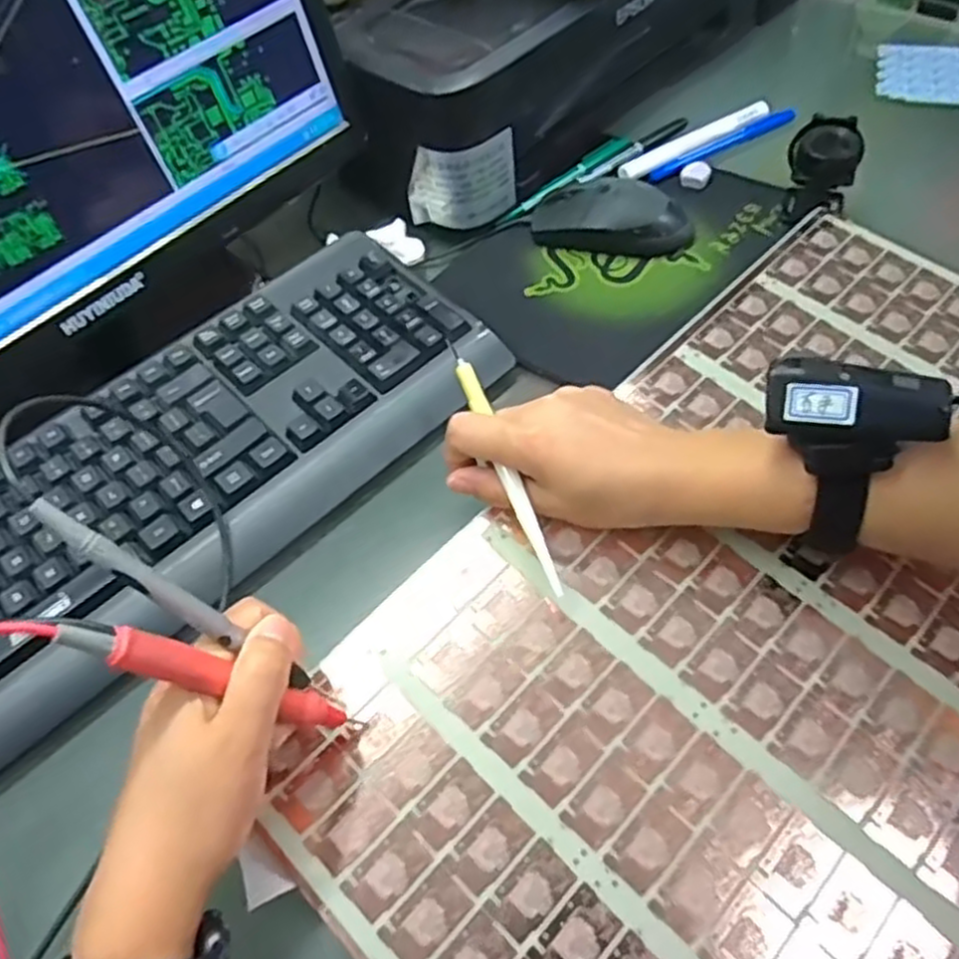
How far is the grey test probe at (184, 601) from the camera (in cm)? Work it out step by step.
Opposite edges: (30, 507), (310, 683)
Physical span parallel to the image plane ≈ 13.2 cm
Span in the image = √((310 - 30)² + (683 - 507)²) = 331 px
Focal length ≈ 760 px
Distance = focal length · physical span / span in the image = 760 · 13.2 / 331 = 30.3 cm
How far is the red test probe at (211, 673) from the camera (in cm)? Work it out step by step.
Opposite edges: (57, 625), (366, 724)
Physical span parallel to the image plane ≈ 13.1 cm
Span in the image = √((366 - 57)² + (724 - 625)²) = 324 px
Distance = focal length · physical span / span in the image = 760 · 13.1 / 324 = 30.7 cm
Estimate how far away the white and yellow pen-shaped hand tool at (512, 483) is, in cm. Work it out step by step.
Opposite edges: (447, 338), (556, 597)
Physical span parallel to the image plane ≈ 14.6 cm
Span in the image = √((556 - 447)² + (597 - 338)²) = 281 px
Distance = focal length · physical span / span in the image = 760 · 14.6 / 281 = 39.5 cm
